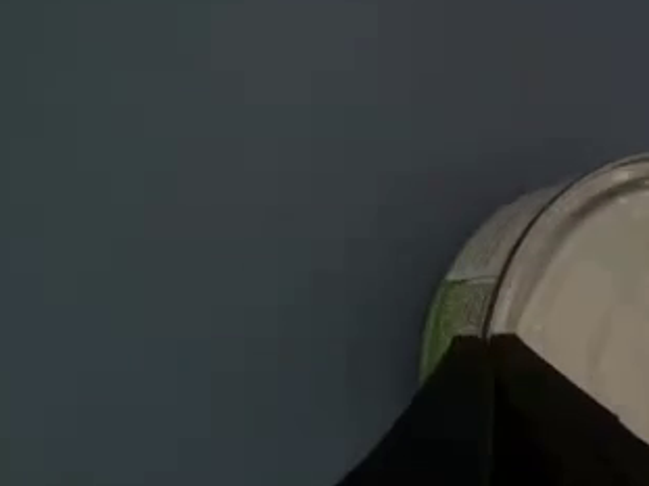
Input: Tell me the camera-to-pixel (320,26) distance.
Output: Pixel (320,26) lies at roughly 6.4in from the camera.
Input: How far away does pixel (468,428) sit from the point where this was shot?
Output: Seen from the camera, pixel (468,428) lies at a depth of 2.8in.
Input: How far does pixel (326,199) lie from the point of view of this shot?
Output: Measured from the camera, pixel (326,199) is 6.2in away.
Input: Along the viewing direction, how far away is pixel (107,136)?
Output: Relative to the camera, pixel (107,136) sits at a depth of 6.3in.
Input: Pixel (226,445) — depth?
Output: In this image, the depth of pixel (226,445) is roughly 6.0in.
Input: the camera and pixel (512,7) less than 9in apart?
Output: Yes
